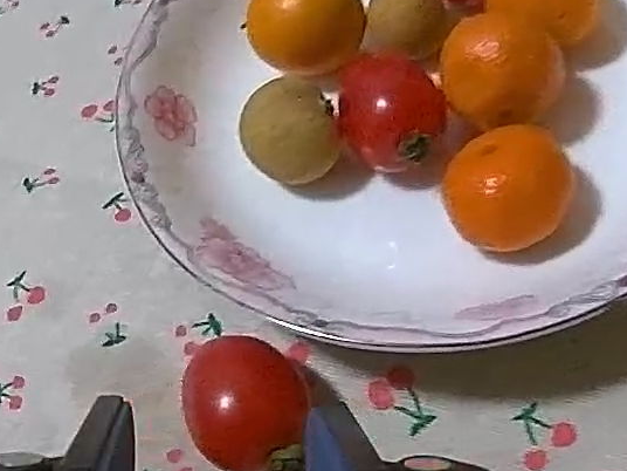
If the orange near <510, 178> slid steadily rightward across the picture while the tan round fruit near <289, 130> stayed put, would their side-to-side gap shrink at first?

no

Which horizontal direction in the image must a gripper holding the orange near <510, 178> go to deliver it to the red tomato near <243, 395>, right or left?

left

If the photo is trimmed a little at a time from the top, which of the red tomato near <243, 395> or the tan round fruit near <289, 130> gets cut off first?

the tan round fruit

